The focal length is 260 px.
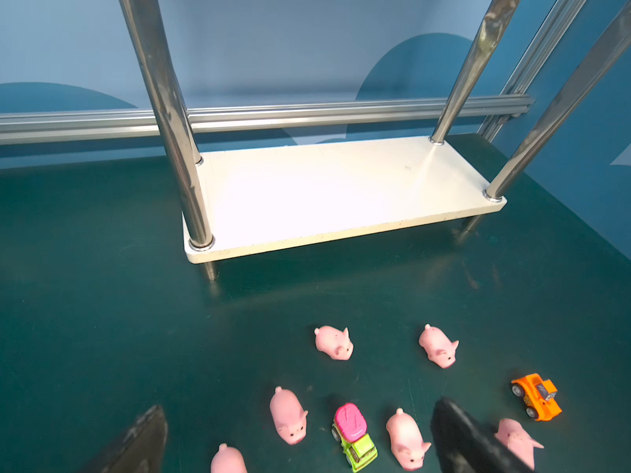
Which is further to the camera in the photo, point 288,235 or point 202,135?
point 202,135

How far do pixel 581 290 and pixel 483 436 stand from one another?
21.35 inches

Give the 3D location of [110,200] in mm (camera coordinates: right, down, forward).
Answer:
(-332, -54, 411)

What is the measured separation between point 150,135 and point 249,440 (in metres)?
0.442

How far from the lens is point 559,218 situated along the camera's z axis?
571 millimetres

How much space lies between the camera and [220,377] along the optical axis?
27.7cm

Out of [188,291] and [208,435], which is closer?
[208,435]

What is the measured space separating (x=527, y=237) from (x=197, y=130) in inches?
24.30

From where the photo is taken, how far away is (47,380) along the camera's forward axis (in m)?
0.244

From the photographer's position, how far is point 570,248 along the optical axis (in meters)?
0.518

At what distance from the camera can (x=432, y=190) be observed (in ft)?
1.462

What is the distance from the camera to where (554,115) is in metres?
0.362

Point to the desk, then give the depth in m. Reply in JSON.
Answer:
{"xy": [46, 327], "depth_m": 0.277}

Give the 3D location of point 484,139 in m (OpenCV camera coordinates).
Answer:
(0.434, -0.230, 0.745)

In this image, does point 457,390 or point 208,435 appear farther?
point 457,390

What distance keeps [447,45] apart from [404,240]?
39.4 cm

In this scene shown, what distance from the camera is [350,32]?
19.69 inches

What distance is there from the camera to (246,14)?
0.430 m
